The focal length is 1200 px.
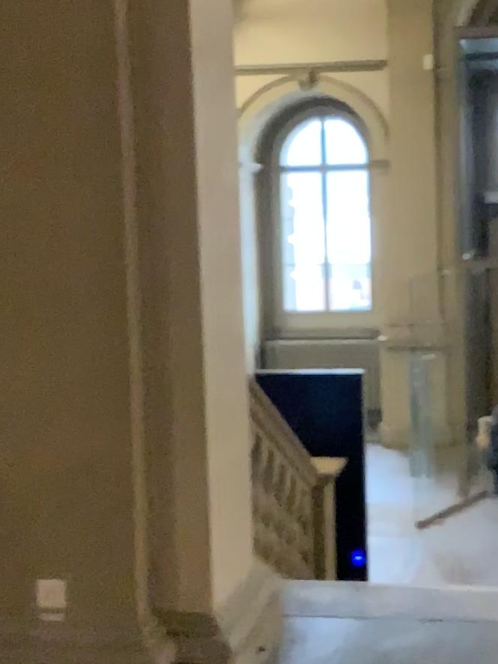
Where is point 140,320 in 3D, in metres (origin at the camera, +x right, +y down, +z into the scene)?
(-0.32, -0.03, 3.62)

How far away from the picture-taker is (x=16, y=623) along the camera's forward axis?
3.74 metres

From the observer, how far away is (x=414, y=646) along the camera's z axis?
4.15 metres

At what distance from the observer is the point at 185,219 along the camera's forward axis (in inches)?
144

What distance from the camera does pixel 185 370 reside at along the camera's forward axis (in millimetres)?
3692

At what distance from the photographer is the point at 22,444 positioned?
3709 mm

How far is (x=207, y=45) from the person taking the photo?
144 inches

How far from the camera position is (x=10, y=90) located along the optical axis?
3599 mm

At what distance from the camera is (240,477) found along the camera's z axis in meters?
3.92

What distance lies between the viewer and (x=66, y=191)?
3.59 m
